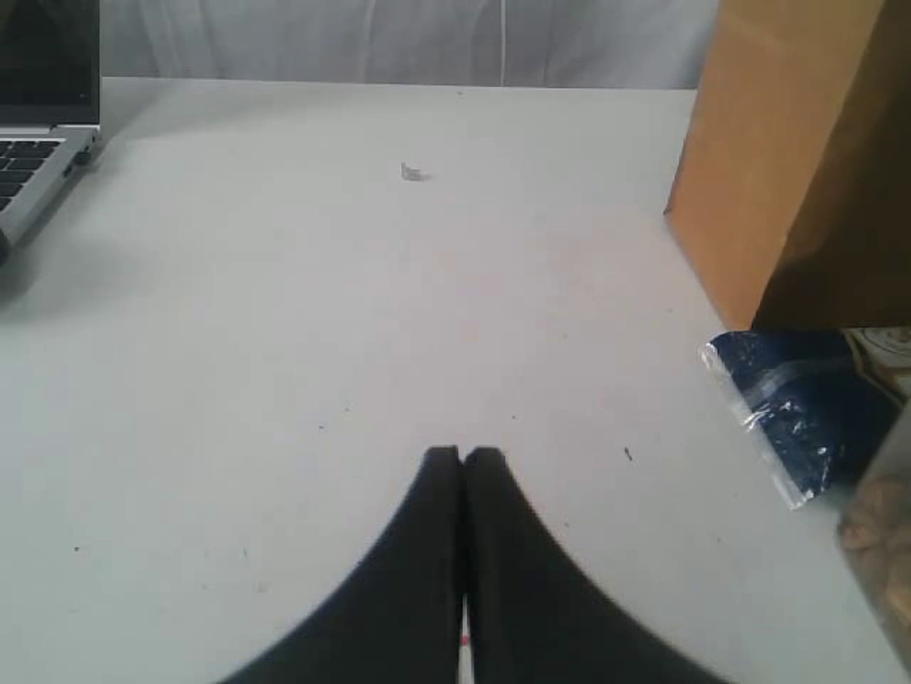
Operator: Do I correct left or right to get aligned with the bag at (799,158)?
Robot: For the bag at (799,158), it's right.
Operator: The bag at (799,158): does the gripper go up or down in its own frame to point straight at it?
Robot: It's up in the gripper's frame.
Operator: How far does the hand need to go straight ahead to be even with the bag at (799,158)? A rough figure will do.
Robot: 9 in or so.
